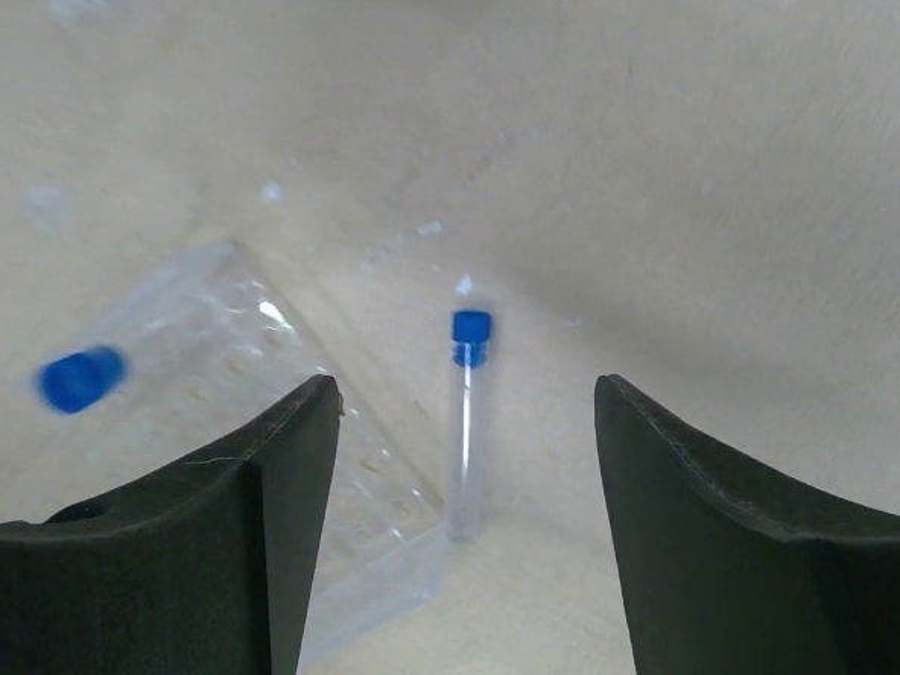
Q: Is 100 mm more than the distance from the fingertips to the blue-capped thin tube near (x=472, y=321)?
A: yep
